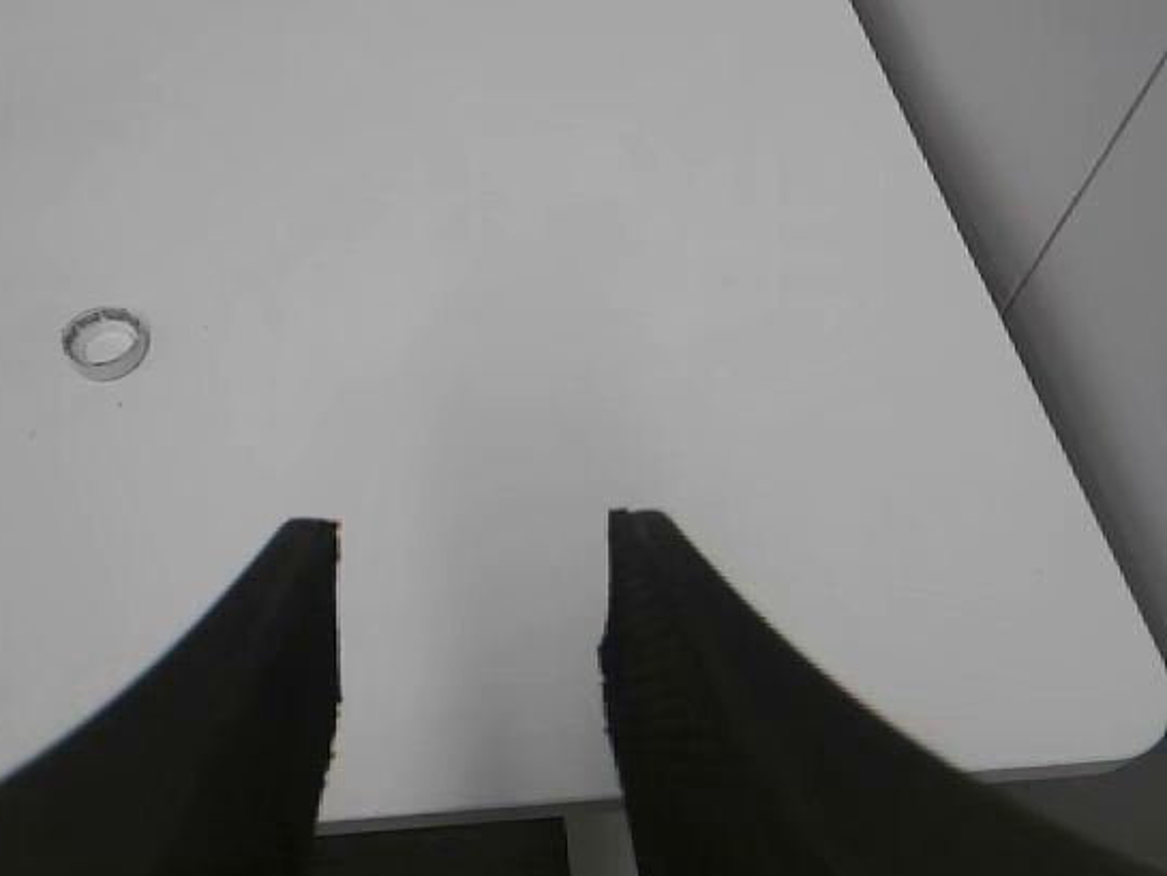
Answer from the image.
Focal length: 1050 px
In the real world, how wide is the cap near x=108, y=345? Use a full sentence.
A gripper closing on the cap near x=108, y=345 needs an opening of about 0.034m.
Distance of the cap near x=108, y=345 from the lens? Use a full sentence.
The depth of the cap near x=108, y=345 is 0.426m.
